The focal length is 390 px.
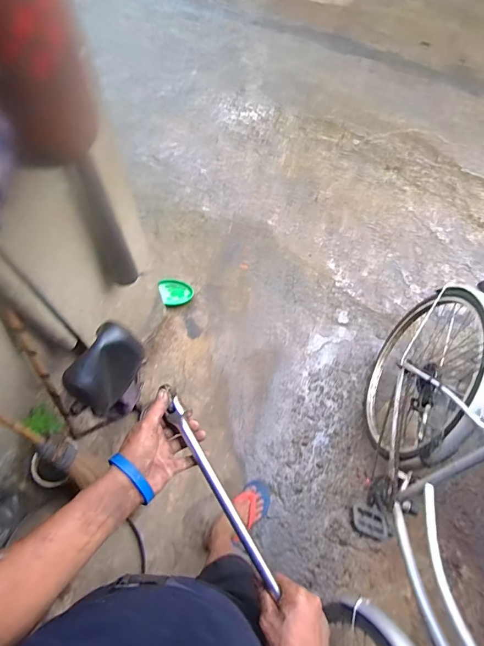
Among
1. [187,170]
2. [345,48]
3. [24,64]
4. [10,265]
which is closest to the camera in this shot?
[24,64]

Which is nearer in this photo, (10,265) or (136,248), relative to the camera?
(10,265)

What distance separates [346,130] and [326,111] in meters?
0.155

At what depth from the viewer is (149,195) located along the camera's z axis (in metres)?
1.861

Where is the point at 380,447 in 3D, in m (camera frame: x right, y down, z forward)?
(0.439, 0.395, 1.242)

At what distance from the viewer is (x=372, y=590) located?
1.240 m

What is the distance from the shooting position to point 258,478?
1357 mm

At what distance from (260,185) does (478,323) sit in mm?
1278

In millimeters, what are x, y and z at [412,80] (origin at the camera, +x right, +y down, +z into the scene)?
(956, -1357, 2192)

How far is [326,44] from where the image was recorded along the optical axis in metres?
2.321

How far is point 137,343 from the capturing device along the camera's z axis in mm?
976

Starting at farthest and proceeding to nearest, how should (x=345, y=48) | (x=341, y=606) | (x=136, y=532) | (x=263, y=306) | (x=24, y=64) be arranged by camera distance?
(x=345, y=48) → (x=263, y=306) → (x=136, y=532) → (x=341, y=606) → (x=24, y=64)

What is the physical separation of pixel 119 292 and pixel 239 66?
1.896 metres

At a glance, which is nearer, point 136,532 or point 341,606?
point 341,606

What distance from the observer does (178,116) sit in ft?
7.312

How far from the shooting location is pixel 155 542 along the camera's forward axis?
122.9cm

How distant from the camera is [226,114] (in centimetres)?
221.8

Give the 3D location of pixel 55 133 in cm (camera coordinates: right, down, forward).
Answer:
(-25.4, -25.7, 53.3)

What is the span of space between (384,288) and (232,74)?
1.618 m

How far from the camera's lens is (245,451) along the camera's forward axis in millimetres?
1403

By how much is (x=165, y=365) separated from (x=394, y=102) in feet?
6.295

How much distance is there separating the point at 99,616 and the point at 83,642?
38 millimetres
